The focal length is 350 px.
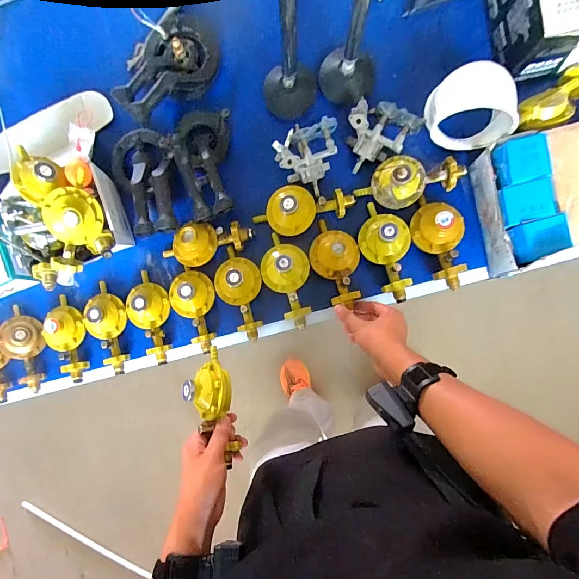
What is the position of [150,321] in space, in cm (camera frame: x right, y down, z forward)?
(-25.8, 6.3, 62.4)

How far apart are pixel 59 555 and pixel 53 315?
5.140ft

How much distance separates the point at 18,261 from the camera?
595 mm

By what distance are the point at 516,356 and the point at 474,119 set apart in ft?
4.096

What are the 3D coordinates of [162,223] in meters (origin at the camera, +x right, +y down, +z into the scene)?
(-0.226, -0.111, 0.621)

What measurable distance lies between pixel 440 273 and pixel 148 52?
668mm

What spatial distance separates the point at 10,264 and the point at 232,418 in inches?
20.03

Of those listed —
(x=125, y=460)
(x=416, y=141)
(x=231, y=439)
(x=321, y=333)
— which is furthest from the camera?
(x=125, y=460)

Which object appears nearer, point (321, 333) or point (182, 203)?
point (182, 203)

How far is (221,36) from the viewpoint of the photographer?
0.700 m

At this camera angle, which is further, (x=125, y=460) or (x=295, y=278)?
(x=125, y=460)

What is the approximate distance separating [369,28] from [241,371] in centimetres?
108.5

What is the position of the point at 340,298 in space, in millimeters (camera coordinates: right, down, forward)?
(84, 21, 633)

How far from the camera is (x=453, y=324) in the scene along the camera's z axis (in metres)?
1.536

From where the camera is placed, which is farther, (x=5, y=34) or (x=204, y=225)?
(x=5, y=34)

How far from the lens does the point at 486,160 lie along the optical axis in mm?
626

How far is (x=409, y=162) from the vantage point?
25.26 inches

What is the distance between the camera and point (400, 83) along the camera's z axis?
733 mm

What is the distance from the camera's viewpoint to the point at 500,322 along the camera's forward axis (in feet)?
5.071

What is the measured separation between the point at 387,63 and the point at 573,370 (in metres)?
1.608

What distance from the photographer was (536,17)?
604 mm

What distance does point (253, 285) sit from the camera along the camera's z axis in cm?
62.7

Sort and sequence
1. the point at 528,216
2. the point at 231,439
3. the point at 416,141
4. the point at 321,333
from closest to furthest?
the point at 231,439, the point at 528,216, the point at 416,141, the point at 321,333
